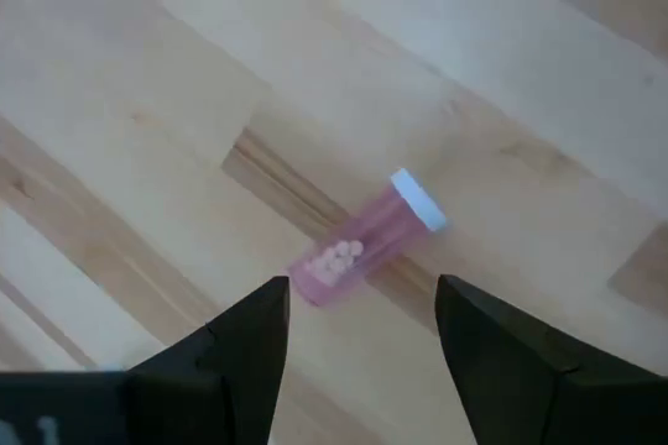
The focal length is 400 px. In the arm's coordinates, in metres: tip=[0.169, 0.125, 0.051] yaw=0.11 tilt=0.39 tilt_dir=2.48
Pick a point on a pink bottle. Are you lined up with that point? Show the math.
Pink bottle: at (366, 252)
Going straight down, the gripper lands at: (395, 255)
Gap right in the picture ≈ -0.012 m
Gap up in the picture ≈ 0.000 m
Picture right, in the arm's axes = (cos(yaw), sin(yaw)) = (cos(0.11), sin(0.11)) = (0.994, 0.110)
Picture up, in the arm's axes = (-sin(yaw), cos(yaw)) = (-0.110, 0.994)
Move = gap right × picture right + gap up × picture up = -0.012 × (0.994, 0.110) + 0.000 × (-0.110, 0.994) = (-0.012, -0.001) m
Target = tip + move = (0.169, 0.125) + (-0.012, -0.001) = (0.157, 0.124) m
Length of the move = √((-0.012)² + (-0.001)²) = 0.012 m
Lined up (within 0.02 m)? 0.012 < 0.02, so yes
